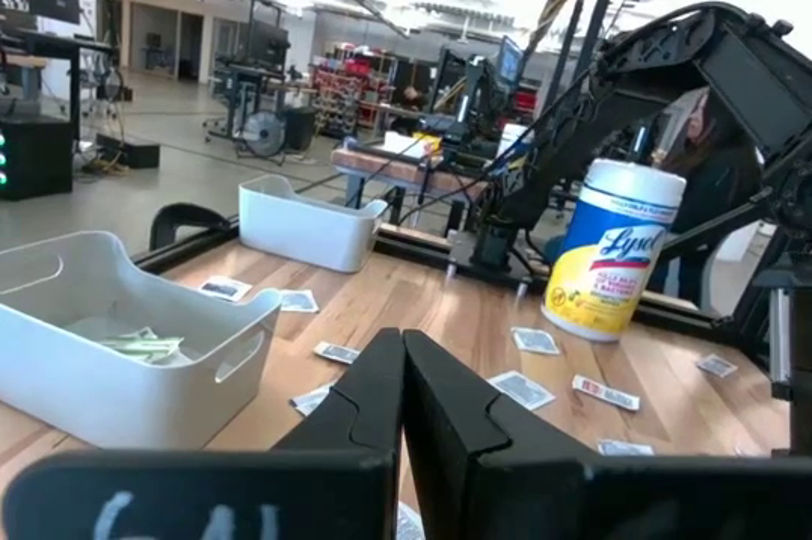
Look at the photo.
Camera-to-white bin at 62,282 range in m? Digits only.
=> 0.40
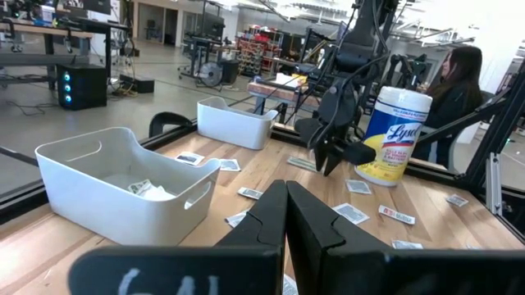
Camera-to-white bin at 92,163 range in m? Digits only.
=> 0.39
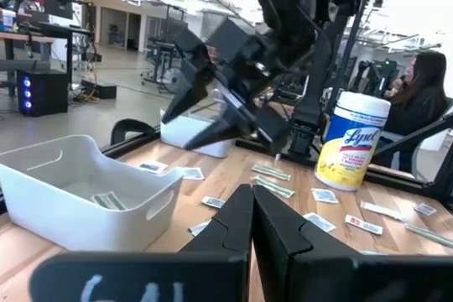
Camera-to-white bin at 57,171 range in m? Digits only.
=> 0.40
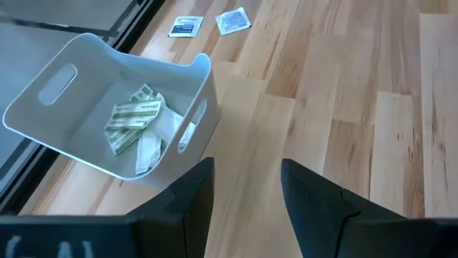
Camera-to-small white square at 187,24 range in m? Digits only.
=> 0.39
